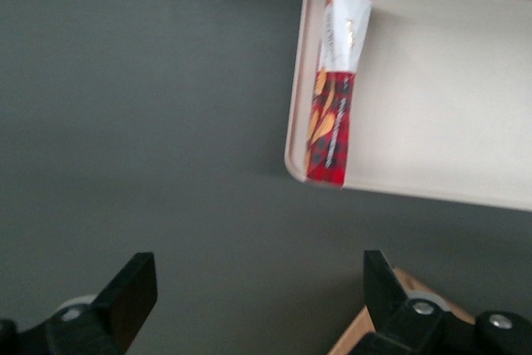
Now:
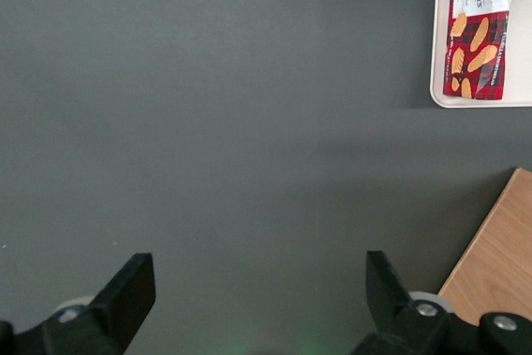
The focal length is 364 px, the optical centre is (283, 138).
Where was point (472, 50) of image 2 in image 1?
[322, 115]
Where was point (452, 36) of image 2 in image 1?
[316, 93]
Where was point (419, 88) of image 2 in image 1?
[275, 151]
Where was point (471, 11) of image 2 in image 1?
[328, 66]
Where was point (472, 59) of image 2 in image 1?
[318, 127]
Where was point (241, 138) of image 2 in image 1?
[58, 179]
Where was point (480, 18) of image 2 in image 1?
[332, 76]
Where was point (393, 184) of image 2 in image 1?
[238, 264]
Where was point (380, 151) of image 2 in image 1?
[224, 221]
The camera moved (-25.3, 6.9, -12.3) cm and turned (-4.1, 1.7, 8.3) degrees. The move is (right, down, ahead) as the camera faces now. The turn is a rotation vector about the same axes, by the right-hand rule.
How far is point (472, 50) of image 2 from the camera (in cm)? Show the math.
Match in image 1: (322, 115)
Lens distortion: small
Corrected for the turn = (322, 115) rotated by (4.1, -1.7, -8.3) degrees = (306, 84)
Parallax in x = 306 − 472 = -166 px
Pixels from centre = 306 − 283 = 23 px
Depth = (focal length × move right − pixels from centre × move ahead) / parallax = (364 × (-25.3) − 23 × (-12.3)) / (-166) = (-9209.2 − (-282.9)) / (-166) = -8926.3 / (-166) = 53.8 cm
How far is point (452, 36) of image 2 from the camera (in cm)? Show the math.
Match in image 1: (316, 93)
Lens distortion: small
Corrected for the turn = (316, 93) rotated by (4.1, -1.7, -8.3) degrees = (297, 63)
Parallax in x = 297 − 452 = -155 px
Pixels from centre = 297 − 283 = 14 px
Depth = (focal length × move right − pixels from centre × move ahead) / parallax = (364 × (-25.3) − 14 × (-12.3)) / (-155) = (-9209.2 − (-172.2)) / (-155) = -9037 / (-155) = 58.3 cm
